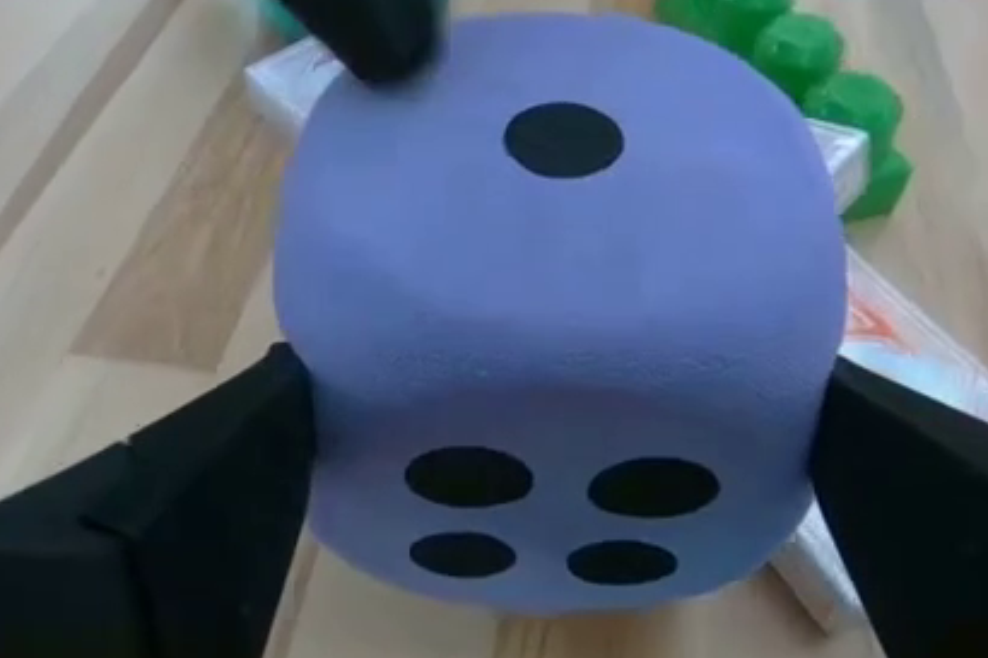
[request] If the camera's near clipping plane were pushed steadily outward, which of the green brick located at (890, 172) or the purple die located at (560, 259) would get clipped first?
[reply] the purple die
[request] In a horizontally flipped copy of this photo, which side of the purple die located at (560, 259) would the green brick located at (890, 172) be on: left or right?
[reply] left
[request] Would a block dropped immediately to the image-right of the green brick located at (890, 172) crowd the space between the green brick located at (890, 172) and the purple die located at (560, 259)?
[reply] no
